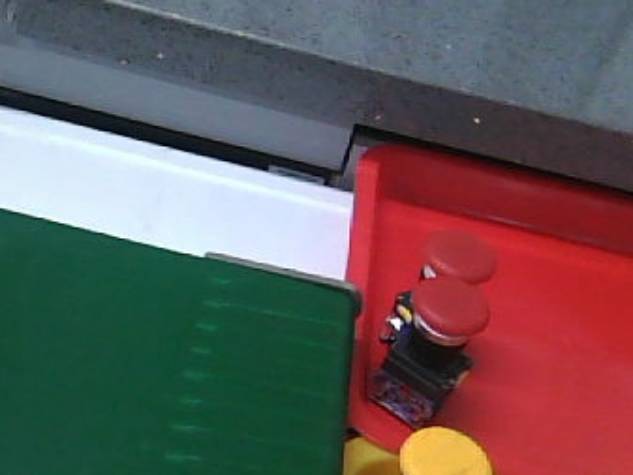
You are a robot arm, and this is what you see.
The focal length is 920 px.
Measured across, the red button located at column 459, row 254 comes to 36 millimeters.
